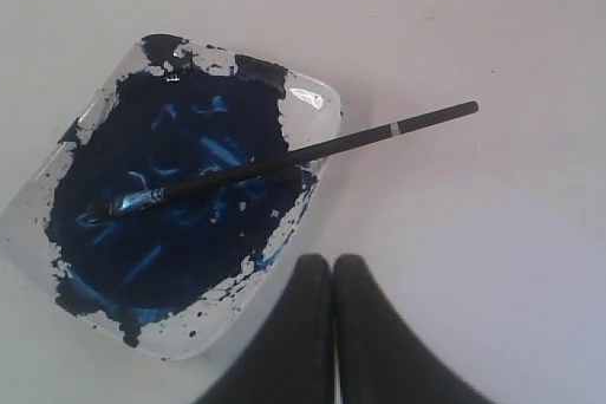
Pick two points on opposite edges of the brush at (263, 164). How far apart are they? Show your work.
Real size ≈ 31.4 cm
Edge pixels: (87, 215), (476, 104)
Size in the image = √((476 − 87)² + (215 − 104)²) = 405 px
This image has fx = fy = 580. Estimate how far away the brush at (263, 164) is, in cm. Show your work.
Depth = focal length × real size ÷ size in the image = 580 × 31.4 ÷ 405 = 45.0 cm
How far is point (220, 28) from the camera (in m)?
0.563
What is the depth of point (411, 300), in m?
0.374
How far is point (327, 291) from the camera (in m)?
0.101
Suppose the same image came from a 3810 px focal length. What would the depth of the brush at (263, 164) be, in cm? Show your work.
Depth = focal length × real size ÷ size in the image = 3810 × 31.4 ÷ 405 = 295.4 cm
